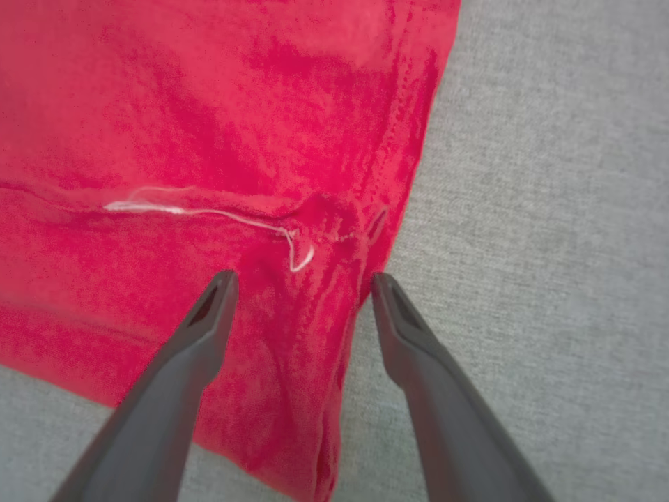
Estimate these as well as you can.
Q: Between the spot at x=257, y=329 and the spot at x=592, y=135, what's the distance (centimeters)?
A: 13.6cm.
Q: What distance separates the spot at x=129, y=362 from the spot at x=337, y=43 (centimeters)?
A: 13.6cm.
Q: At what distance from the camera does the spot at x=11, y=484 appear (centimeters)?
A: 11.1cm.
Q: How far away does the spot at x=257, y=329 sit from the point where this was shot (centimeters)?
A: 11.4cm.
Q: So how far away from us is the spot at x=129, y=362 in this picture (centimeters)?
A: 11.1cm.
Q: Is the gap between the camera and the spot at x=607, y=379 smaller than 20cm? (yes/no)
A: Yes.
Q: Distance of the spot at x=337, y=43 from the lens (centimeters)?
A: 12.3cm.
